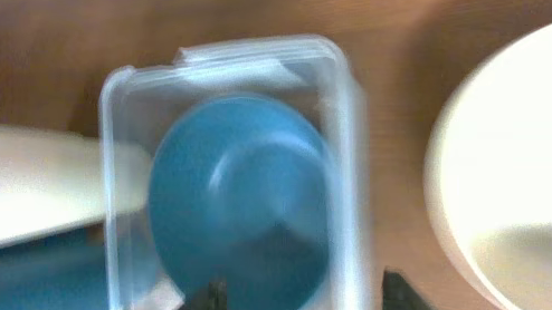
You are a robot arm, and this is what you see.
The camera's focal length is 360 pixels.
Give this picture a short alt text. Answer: Blue round item in a clear container
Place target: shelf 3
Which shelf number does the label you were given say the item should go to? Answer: The label says it should go to shelf 3.
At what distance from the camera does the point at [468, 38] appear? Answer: About 24.2 cm
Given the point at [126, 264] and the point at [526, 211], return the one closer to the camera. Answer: The point at [526, 211]
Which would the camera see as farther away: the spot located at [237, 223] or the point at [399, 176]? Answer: The spot located at [237, 223]
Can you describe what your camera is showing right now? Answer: A blurry view from above shows a round blue item inside a clear rectangular container on a brown surface, with a white rounded object to the right and white and blue items to the left.
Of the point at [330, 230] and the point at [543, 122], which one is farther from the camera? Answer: The point at [330, 230]
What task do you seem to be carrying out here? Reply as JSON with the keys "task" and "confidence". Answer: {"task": "handling or sorting dishes and containers on a brown surface", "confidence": "low"}
